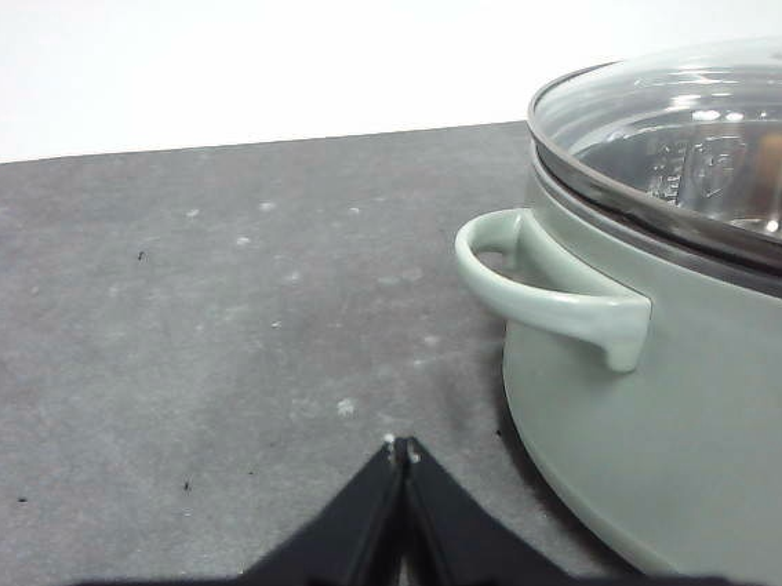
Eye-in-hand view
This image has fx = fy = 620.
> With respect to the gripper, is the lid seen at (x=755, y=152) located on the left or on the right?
right
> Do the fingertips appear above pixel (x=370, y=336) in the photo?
no
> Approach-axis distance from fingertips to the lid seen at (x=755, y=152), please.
8.2 in
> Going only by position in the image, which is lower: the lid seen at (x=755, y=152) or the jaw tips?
the jaw tips
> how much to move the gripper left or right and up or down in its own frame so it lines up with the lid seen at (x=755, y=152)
6.9 in to the right, 1.8 in up
